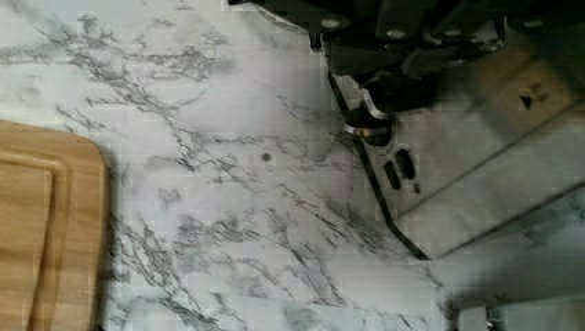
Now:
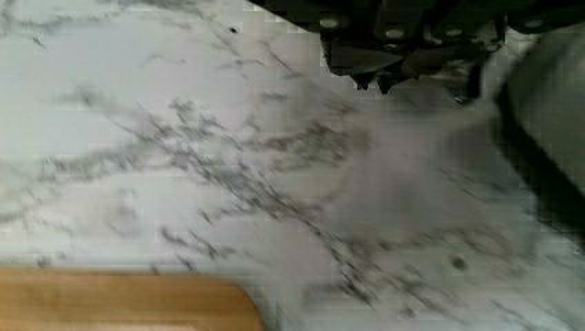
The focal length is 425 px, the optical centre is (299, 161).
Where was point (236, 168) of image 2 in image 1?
[120, 72]
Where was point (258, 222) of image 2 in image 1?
[127, 111]
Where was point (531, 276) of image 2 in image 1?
[315, 173]
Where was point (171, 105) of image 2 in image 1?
[80, 18]
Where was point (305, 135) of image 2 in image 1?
[181, 56]
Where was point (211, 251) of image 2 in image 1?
[89, 124]
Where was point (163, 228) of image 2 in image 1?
[57, 105]
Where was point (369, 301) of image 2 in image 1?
[193, 170]
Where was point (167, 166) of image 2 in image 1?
[68, 63]
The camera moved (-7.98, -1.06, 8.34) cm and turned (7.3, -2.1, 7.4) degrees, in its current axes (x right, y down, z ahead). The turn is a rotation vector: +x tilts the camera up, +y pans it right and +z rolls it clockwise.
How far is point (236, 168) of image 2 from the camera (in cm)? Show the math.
Same point in image 1: (120, 72)
Lens distortion: small
Without the rotation = (120, 72) rotated by (-7.3, 2.1, -7.4) degrees = (134, 150)
Shift in x = 134 - 236 = -102 px
Pixels from centre = 134 - 299 = -165 px
Depth = (focal length * move right - pixels from centre * move ahead) / shift = (425 * (-7.98) - (-165) * 8.34) / (-102) = (-3391.5 - (-1376.1)) / (-102) = -2015.4 / (-102) = 19.8 cm
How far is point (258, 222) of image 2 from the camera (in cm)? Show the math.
Same point in image 1: (127, 111)
Lens distortion: small
Without the rotation = (127, 111) rotated by (-7.3, 2.1, -7.4) degrees = (144, 187)
Shift in x = 144 - 258 = -114 px
Pixels from centre = 144 - 299 = -155 px
Depth = (focal length * move right - pixels from centre * move ahead) / shift = (425 * (-7.98) - (-155) * 8.34) / (-114) = (-3391.5 - (-1292.7)) / (-114) = -2098.8 / (-114) = 18.4 cm
